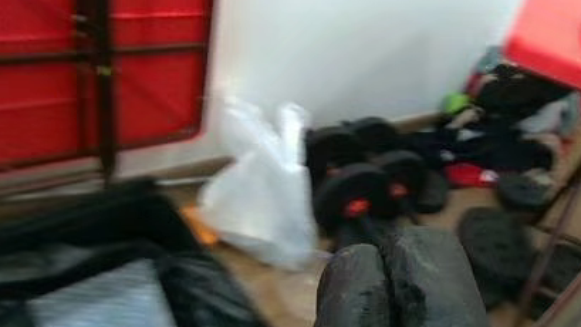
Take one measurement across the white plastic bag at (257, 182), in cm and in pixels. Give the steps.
Physical span ~ 31.0 cm
Opposite edges: (257, 108), (257, 258)
Span in the image = 258 - 108 = 150 px
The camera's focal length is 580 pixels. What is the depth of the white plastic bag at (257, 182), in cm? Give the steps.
Depth = focal length * physical span / span in the image = 580 * 31.0 / 150 = 119.9 cm
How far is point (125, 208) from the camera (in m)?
0.867
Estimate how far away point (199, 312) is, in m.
0.831
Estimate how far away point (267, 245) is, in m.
1.162
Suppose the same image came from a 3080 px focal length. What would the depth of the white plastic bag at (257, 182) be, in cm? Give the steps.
Depth = focal length * physical span / span in the image = 3080 * 31.0 / 150 = 636.5 cm
